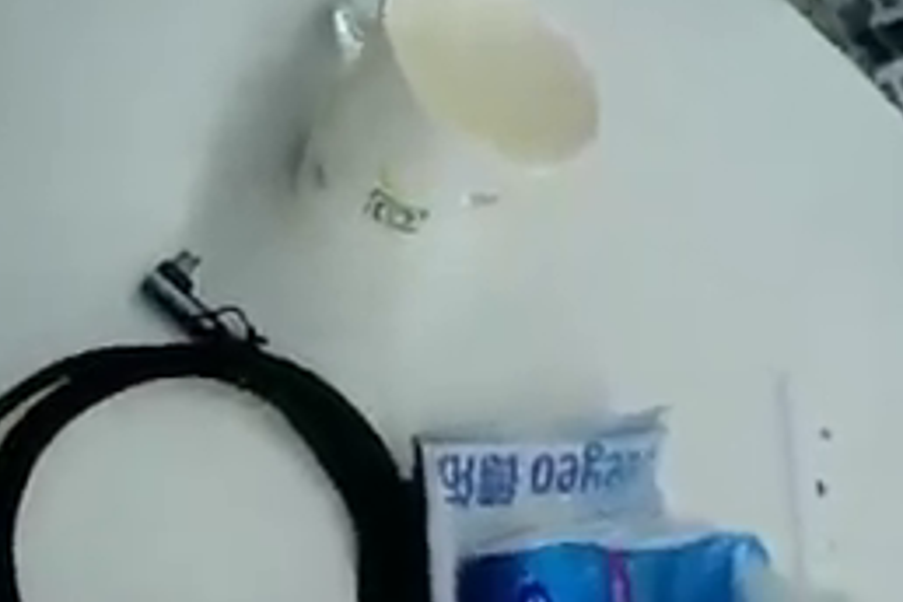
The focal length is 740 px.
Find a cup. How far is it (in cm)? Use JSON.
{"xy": [460, 103], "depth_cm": 17.5}
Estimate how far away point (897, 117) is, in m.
0.71
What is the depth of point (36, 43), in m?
0.22
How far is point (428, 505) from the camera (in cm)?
19.8
